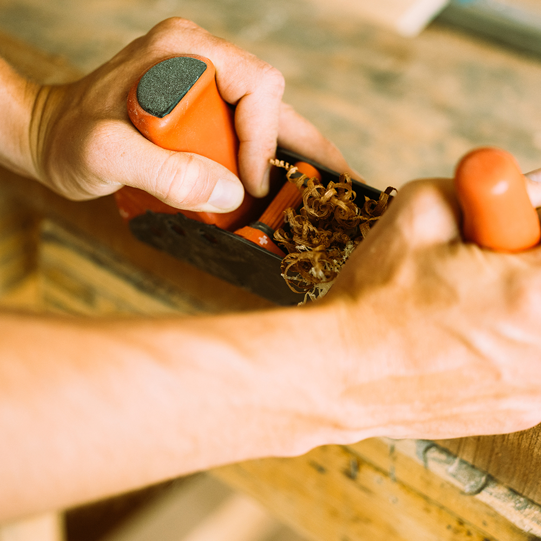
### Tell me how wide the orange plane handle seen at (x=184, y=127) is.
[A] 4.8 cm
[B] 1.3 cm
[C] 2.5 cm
A

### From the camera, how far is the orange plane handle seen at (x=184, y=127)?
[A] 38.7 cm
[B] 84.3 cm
A

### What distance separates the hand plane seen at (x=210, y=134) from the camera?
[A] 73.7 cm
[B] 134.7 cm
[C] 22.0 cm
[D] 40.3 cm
D

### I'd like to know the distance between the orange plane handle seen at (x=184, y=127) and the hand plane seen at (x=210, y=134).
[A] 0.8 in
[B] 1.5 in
A

